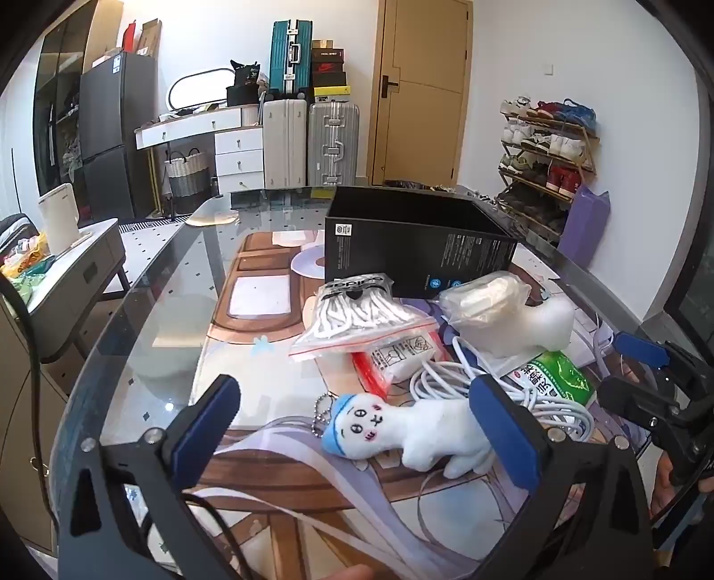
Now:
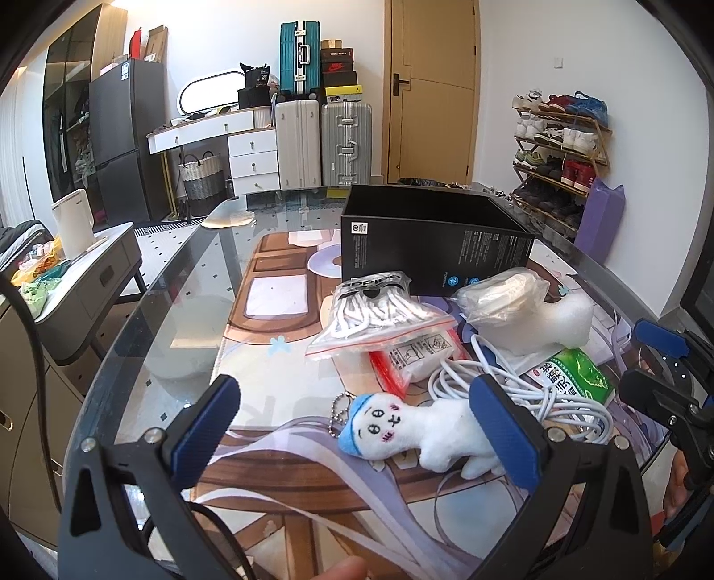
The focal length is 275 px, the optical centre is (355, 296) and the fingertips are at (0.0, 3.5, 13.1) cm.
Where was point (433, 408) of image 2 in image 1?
[415, 408]
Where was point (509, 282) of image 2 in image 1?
[491, 285]
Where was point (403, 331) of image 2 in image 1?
[385, 333]
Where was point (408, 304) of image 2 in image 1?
[390, 306]
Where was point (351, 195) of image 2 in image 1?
[336, 196]
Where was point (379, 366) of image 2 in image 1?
[361, 366]
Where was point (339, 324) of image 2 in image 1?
[322, 324]
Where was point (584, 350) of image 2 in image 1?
[565, 353]
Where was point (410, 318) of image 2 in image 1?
[392, 320]
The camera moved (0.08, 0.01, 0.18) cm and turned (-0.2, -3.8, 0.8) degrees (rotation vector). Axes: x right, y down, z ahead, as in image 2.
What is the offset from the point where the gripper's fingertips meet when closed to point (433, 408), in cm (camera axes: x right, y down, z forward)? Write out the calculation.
Same point in image 1: (415, 408)
Lens distortion: small
Corrected for the turn = (415, 408) rotated by (0.2, 3.8, -0.8) degrees = (436, 408)
Parallax in x = 436 - 433 = 3 px, too small to triangulate
Depth by eye ≈ 12.2 cm
Right of the camera ≈ 3.8 cm
Down from the camera ≈ 5.4 cm
Offset = (right, down, depth) - fingertips = (3.8, 5.4, 12.2) - (0.0, 3.5, 13.1) = (3.8, 1.9, -0.9) cm
Would the fingertips close on that exact spot? maybe
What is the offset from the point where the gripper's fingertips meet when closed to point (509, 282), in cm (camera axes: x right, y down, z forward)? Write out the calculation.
Same point in image 1: (491, 285)
Lens distortion: too large to triangulate
Depth by eye ≈ 15.3 cm
Right of the camera ≈ 9.7 cm
Down from the camera ≈ -0.9 cm
Offset = (right, down, depth) - fingertips = (9.7, -0.9, 15.3) - (0.0, 3.5, 13.1) = (9.7, -4.4, 2.2) cm
Would the fingertips close on that exact spot? no
